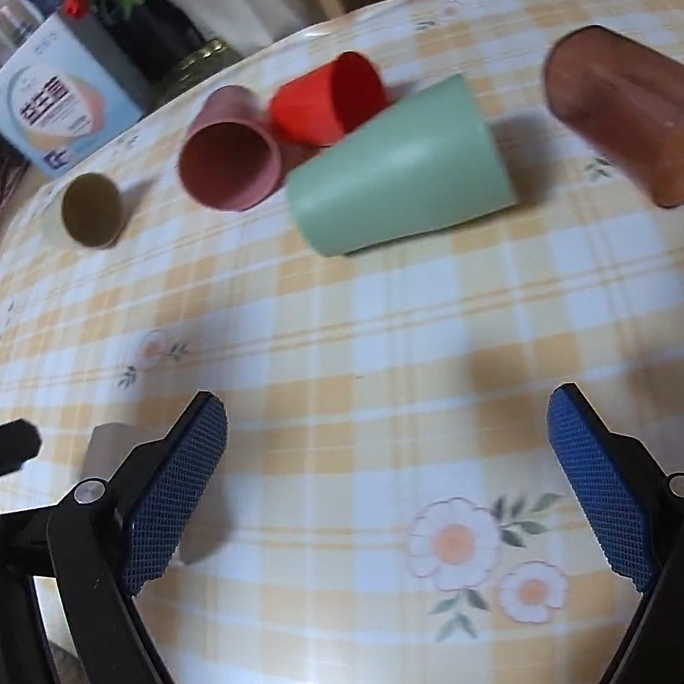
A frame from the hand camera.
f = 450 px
Q1. Depth estimate for the brown translucent cup at (656,118), please. Report lengths in inches.
A1. Somewhere near 6.3 inches.

Q2. Measured side to side, is the green cup at (424,168) larger than 3 inches? Reply YES or NO.
A2. NO

Q3. Distance of the green cup at (424,168) from the lens in inches?
A3. The camera is 7.7 inches from the green cup at (424,168).

